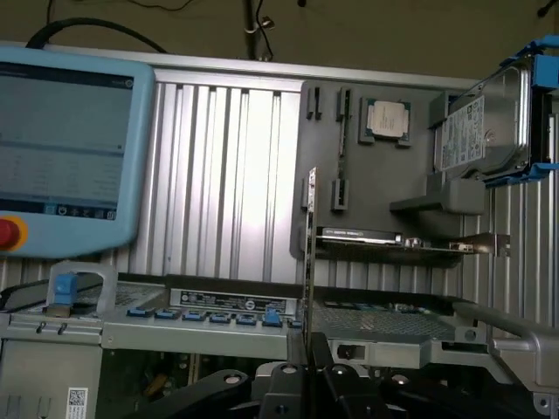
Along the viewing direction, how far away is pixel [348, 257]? Around 41.5 cm.
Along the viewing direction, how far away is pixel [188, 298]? Around 38.7 cm.
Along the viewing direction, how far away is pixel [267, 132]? Around 42.4 cm.
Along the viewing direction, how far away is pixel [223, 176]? Around 41.9 cm.
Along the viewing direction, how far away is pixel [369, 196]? Around 41.5 cm.
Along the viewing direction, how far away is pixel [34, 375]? Around 23.1 cm.
